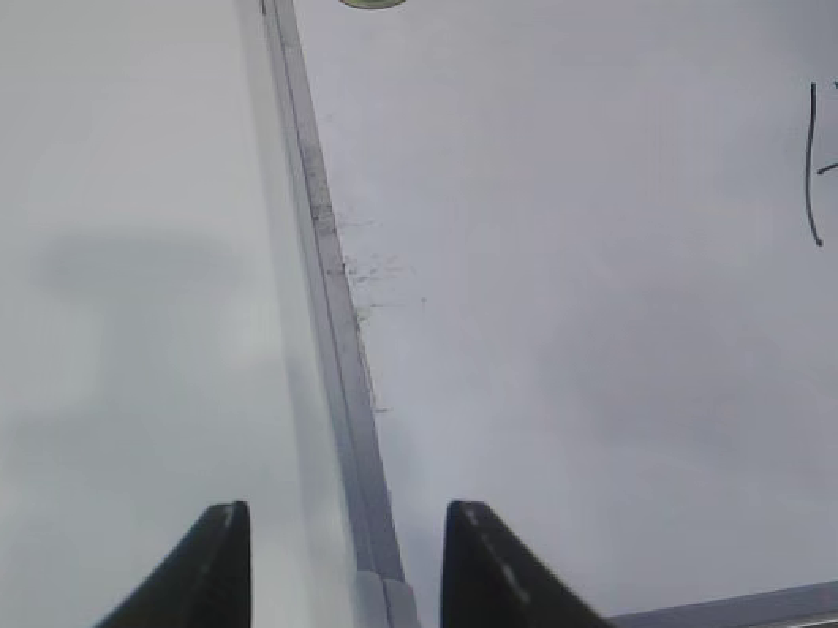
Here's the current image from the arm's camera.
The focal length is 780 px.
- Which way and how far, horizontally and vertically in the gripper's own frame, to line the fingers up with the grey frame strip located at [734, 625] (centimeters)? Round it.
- right 14 centimeters, then down 11 centimeters
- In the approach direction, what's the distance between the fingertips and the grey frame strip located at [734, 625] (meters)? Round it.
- 0.13 meters
